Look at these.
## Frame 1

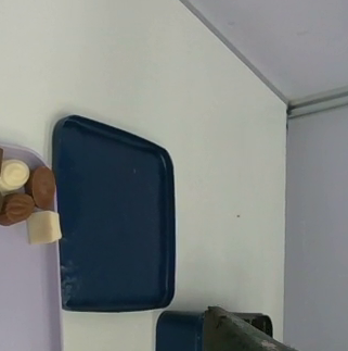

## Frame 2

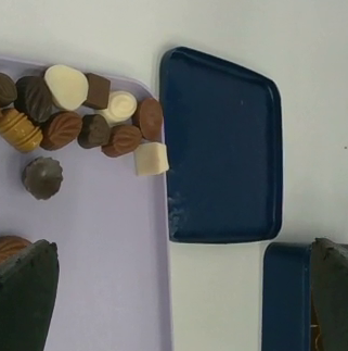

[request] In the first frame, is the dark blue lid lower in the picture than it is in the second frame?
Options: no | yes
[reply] yes
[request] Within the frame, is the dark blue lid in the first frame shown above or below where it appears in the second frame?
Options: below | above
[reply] below
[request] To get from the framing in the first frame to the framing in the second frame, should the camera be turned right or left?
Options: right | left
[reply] left
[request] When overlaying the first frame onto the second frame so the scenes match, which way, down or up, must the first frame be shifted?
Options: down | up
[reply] up
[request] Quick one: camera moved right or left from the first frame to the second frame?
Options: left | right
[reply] left
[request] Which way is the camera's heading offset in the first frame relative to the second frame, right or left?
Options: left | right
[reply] right
